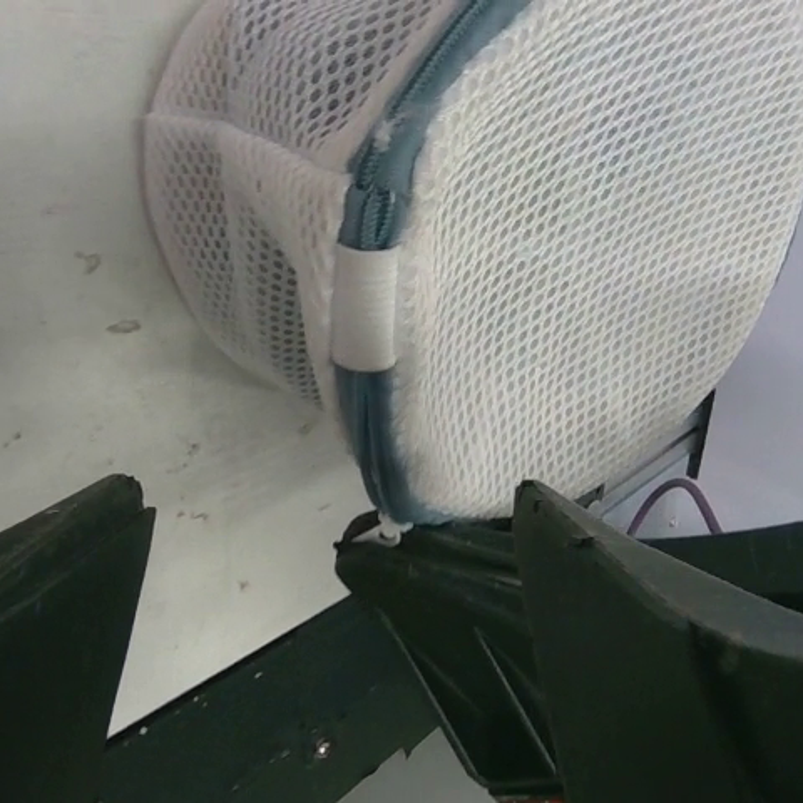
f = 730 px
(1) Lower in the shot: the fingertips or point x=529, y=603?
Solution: point x=529, y=603
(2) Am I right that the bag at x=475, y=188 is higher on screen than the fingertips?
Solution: yes
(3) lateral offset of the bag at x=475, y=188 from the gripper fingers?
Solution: right by 0.029 m
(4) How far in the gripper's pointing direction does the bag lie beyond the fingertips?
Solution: approximately 0.042 m
